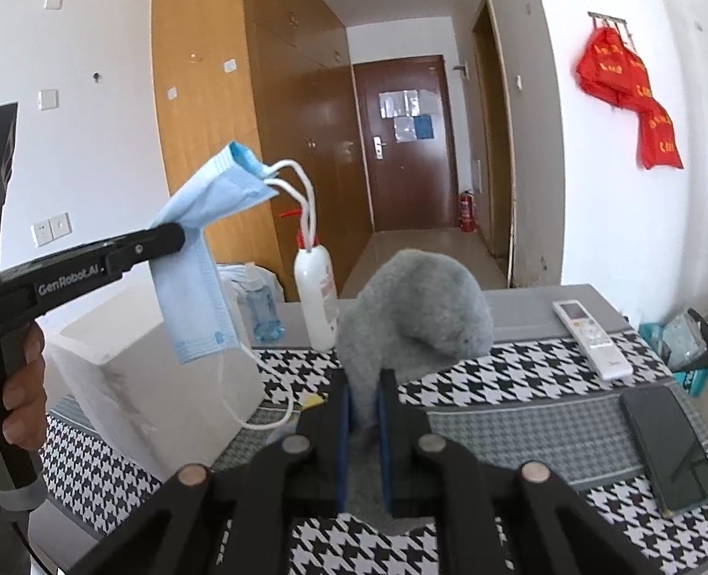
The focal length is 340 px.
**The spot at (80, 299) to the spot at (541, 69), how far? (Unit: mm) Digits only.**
2112

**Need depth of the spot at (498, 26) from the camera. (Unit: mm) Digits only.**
1419

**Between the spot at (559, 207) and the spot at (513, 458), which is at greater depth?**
spot at (559, 207)

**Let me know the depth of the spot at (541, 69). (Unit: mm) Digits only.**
1051

